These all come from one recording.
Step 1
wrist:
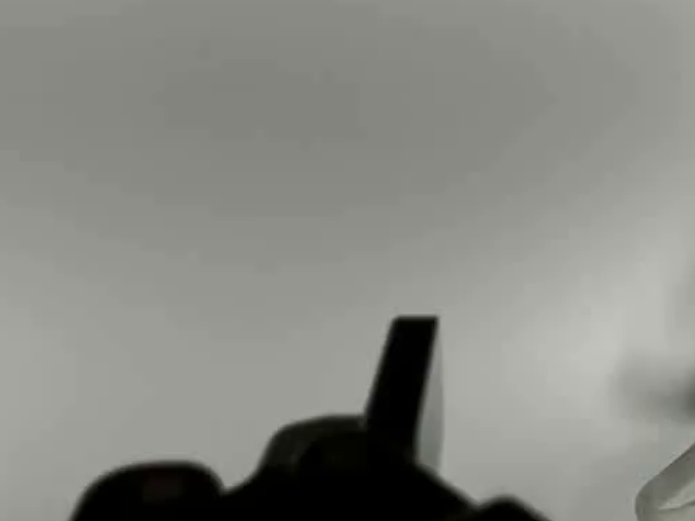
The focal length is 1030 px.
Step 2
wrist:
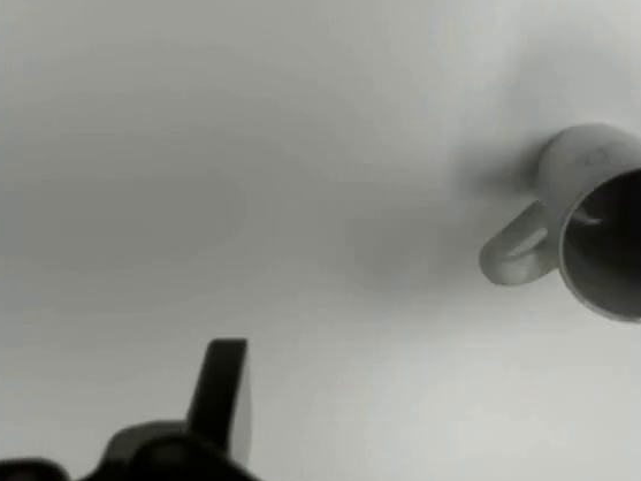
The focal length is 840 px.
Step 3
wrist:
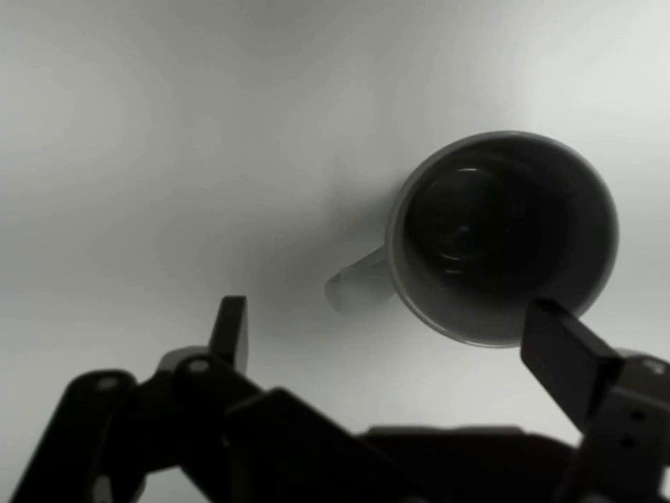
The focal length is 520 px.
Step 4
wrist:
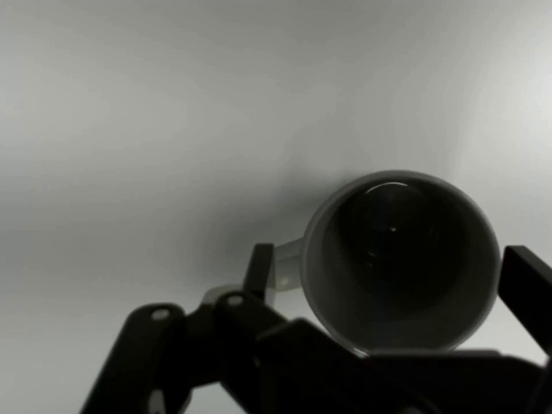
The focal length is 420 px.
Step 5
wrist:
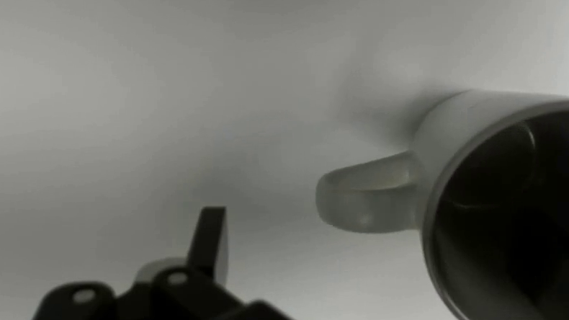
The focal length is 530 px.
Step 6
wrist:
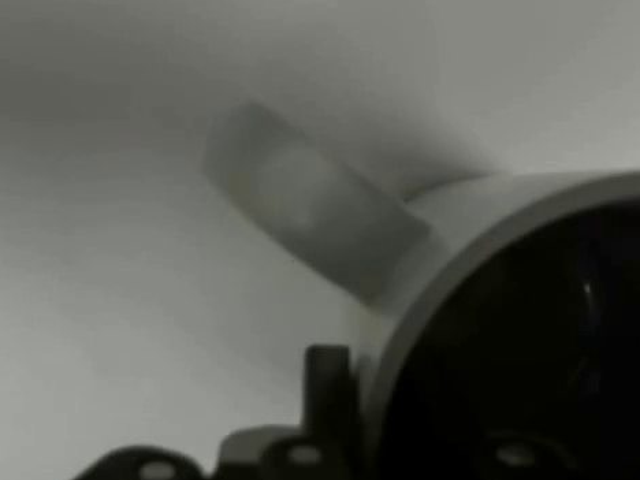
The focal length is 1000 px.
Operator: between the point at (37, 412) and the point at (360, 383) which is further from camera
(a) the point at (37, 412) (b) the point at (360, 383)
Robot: (a) the point at (37, 412)
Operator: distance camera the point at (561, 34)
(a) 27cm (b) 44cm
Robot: (a) 27cm
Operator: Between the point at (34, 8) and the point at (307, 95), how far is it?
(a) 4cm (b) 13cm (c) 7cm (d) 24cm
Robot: (c) 7cm
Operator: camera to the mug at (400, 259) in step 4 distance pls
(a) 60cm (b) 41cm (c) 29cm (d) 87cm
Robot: (c) 29cm
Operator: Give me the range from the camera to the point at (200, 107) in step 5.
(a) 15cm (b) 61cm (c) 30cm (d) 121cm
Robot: (c) 30cm
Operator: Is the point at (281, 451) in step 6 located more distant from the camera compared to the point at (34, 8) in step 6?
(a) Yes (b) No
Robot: (b) No
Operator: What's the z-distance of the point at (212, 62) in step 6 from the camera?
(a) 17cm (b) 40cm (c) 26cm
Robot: (c) 26cm
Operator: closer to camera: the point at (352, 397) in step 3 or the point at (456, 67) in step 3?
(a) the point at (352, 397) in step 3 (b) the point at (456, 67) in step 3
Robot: (b) the point at (456, 67) in step 3
